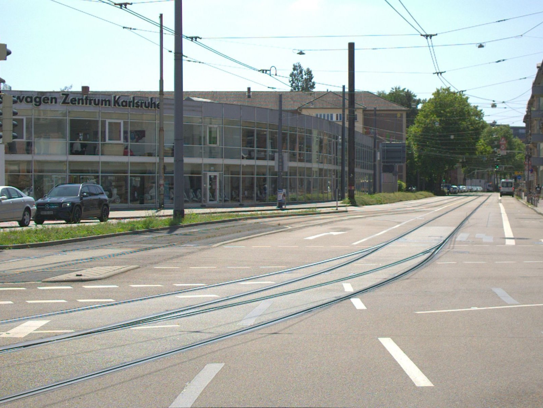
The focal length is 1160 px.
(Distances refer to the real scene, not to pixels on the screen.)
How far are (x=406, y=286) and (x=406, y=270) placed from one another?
3.28 m

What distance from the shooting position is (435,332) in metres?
12.0

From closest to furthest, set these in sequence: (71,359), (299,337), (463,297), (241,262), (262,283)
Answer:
(71,359) → (299,337) → (463,297) → (262,283) → (241,262)

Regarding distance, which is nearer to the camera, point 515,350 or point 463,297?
point 515,350

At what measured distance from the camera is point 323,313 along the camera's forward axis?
13858 mm

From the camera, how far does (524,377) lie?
28.9 ft

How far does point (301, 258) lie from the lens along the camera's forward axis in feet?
81.1

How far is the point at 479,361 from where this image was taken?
385 inches

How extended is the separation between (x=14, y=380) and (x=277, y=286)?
908 centimetres

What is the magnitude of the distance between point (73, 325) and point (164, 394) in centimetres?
455

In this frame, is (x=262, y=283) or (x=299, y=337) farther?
(x=262, y=283)

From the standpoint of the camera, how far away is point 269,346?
35.9 ft

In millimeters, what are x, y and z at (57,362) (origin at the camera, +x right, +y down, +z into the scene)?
(-1838, 1347, 9951)

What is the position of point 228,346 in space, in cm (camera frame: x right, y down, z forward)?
(-40, 134, 1099)

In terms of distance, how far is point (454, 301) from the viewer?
49.8ft

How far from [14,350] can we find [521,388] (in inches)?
190

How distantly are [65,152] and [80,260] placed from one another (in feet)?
163

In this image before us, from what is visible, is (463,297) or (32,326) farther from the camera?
(463,297)

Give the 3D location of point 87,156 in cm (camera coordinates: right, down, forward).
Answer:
(-1151, -296, 7236)

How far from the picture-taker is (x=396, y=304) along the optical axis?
15035mm

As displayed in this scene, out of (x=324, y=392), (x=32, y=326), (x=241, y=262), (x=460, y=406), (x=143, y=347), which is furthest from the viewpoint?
(x=241, y=262)

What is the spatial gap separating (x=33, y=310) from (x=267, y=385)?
20.4 feet

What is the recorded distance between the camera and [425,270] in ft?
70.0
